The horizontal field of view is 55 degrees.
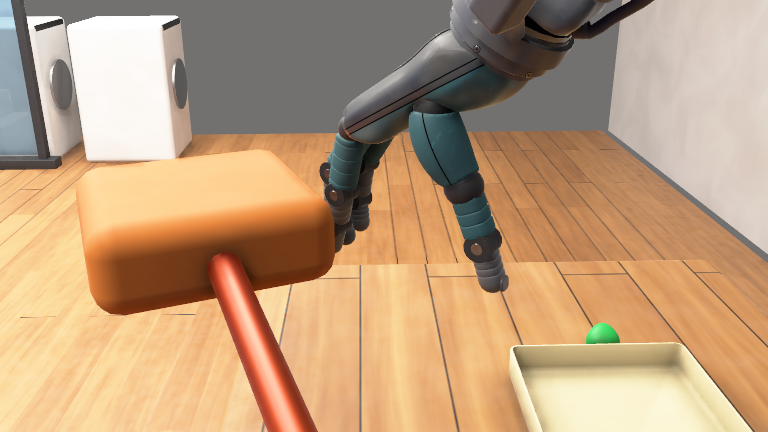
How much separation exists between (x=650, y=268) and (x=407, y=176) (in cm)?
323.9

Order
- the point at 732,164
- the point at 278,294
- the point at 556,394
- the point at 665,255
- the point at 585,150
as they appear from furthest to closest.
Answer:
the point at 585,150
the point at 732,164
the point at 665,255
the point at 278,294
the point at 556,394

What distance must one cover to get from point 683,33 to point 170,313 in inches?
123.00

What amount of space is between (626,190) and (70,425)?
121.24 inches

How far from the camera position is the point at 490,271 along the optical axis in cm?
40.7

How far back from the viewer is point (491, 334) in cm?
92.7

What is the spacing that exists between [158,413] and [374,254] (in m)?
1.32

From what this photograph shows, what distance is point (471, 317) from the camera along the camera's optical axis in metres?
0.97

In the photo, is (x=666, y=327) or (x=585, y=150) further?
(x=585, y=150)

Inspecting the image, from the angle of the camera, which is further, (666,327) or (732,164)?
(732,164)

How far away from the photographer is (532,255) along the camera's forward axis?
324.5cm

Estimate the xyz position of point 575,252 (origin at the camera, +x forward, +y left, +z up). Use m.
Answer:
(3.275, -0.858, -0.163)

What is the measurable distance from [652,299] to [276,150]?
158.79 inches

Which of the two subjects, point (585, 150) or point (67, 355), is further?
point (585, 150)

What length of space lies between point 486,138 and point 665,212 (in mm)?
1651

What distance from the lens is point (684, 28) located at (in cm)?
405.8

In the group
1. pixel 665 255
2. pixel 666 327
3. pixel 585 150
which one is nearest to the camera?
pixel 666 327

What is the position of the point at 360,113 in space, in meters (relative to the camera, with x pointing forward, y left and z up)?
(0.411, 0.013, 0.058)

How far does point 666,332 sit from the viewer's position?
0.93 metres

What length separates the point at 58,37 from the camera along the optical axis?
4653 mm

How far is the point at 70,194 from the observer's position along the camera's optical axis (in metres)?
4.04

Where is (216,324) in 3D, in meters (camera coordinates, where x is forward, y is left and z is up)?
(2.674, 0.613, -0.397)

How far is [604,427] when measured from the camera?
744 mm
